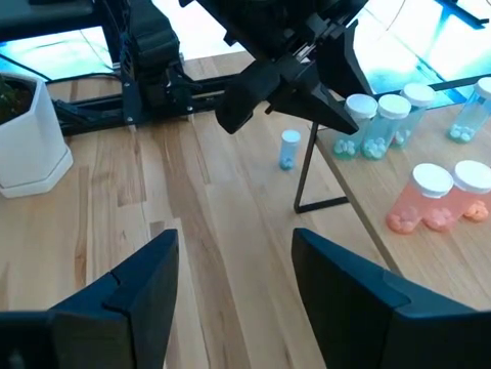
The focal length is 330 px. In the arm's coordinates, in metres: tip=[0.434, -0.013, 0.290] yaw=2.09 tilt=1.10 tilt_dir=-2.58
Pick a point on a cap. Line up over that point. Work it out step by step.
Cap: at (474, 175)
Spot straight below the gripper: below the image
Offset right in the image ≈ 0.172 m
Offset up in the image ≈ 0.103 m
Image right, in the arm's axes = (cos(yaw), sin(yaw)) = (cos(2.09), sin(2.09)) = (-0.496, 0.868)
Image up, in the arm's axes = (-sin(yaw), cos(yaw)) = (-0.868, -0.496)
Move = offset right × image right + offset up × image up = 0.172 × (-0.496, 0.868) + 0.103 × (-0.868, -0.496) = (-0.175, 0.098) m
Goal = tip + move = (0.434, -0.013) + (-0.175, 0.098) = (0.259, 0.085) m
Length of the move = √((-0.175)² + 0.098²) = 0.201 m
Lined up before moving (within 0.02 m)? 0.201 ≥ 0.02, so no
